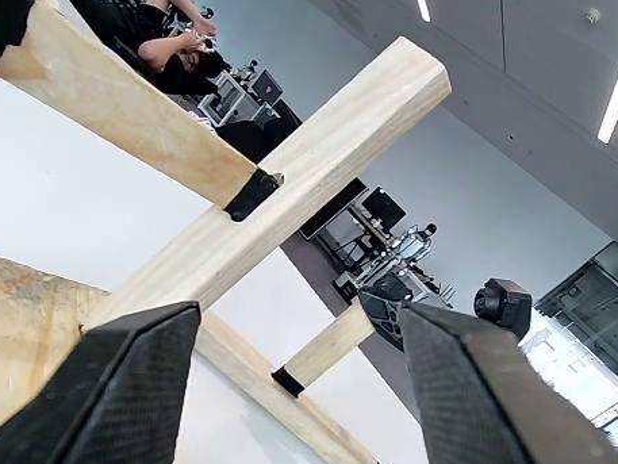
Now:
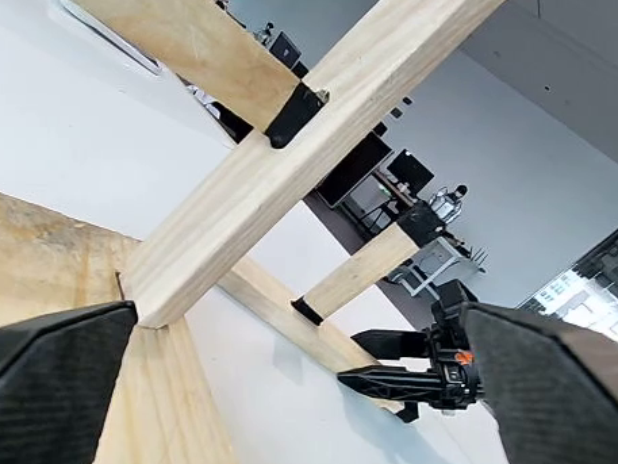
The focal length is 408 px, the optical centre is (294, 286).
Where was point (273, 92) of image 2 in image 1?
[233, 177]
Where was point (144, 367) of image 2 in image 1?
hidden
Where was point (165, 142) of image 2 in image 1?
[140, 184]
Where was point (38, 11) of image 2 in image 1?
hidden
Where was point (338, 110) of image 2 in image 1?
[290, 193]
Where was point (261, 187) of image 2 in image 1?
[220, 255]
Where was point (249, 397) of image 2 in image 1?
[204, 444]
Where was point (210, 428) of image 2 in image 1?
out of view
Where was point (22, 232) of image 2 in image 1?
out of view
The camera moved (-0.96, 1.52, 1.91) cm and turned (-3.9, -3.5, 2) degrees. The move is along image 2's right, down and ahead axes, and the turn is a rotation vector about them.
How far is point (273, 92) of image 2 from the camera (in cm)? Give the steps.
Match in image 1: (233, 177)
Lens distortion: small
Corrected for the turn = (233, 177) rotated by (3.9, 3.5, -2) degrees = (253, 149)
Disparity in y = 149 − 92 = 57 px
Pixels from centre = 149 − 286 = -137 px
Depth = (focal length × move down − pixels from centre × move ahead) / disparity = (408 × 1.52 − (-137) × 1.91) / 57 = (620.16 − (-261.67)) / 57 = 881.83 / 57 = 15.5 cm
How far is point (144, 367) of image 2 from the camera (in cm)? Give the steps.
Match in image 1: hidden, so can't triangulate
Depth by eye ≈ 16.7 cm
